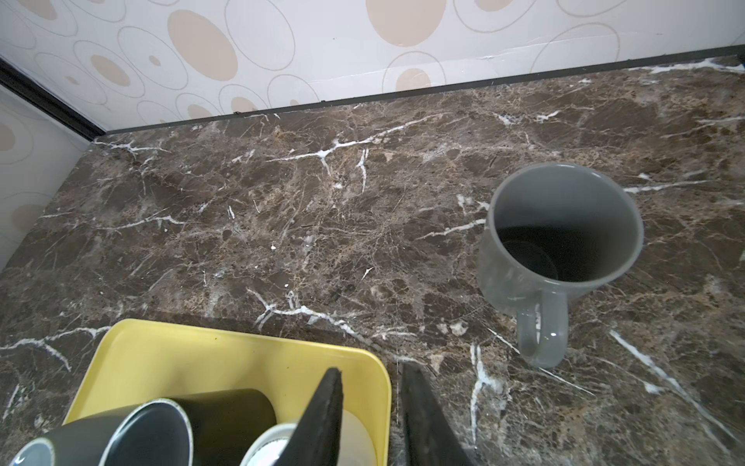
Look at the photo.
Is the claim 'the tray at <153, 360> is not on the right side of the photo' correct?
yes
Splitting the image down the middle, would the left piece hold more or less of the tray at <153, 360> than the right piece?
more
